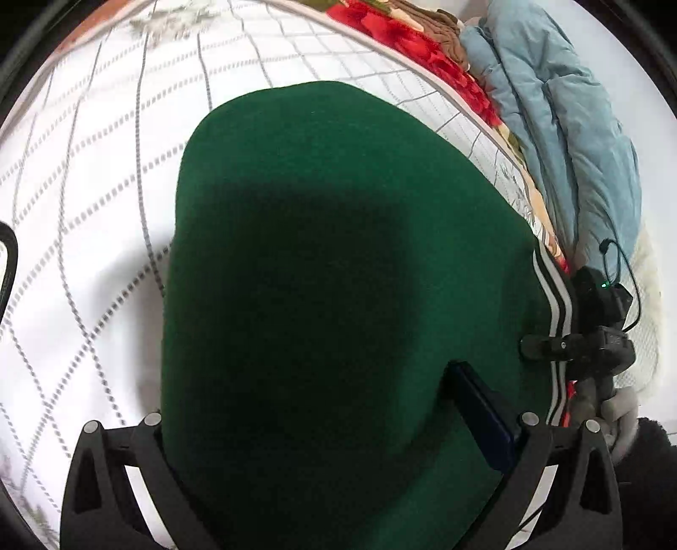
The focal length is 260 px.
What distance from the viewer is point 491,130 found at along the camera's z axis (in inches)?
16.45

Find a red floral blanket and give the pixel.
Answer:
[423,47]

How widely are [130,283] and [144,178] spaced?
62mm

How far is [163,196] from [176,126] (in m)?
0.056

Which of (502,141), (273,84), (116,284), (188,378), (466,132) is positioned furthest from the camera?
(502,141)

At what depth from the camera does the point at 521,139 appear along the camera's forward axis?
18.15 inches

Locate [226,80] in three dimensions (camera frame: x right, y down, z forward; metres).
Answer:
(-0.091, -0.164, 0.144)

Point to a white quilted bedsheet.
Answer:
(106, 191)

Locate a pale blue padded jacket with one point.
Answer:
(563, 127)

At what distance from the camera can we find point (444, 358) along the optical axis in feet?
0.325

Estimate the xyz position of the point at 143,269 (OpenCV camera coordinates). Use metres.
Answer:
(-0.102, -0.009, 0.108)

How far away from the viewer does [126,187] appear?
10.4 cm

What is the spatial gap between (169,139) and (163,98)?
4.6 centimetres

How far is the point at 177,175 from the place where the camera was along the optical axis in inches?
4.78

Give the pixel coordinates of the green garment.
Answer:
(339,254)

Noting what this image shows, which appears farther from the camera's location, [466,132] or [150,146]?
[466,132]

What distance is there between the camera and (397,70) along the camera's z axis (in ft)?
0.925

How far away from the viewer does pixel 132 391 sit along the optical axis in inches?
3.71

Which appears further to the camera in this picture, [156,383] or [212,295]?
[156,383]

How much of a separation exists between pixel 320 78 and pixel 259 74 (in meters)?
0.063

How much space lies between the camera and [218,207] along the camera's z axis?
70mm
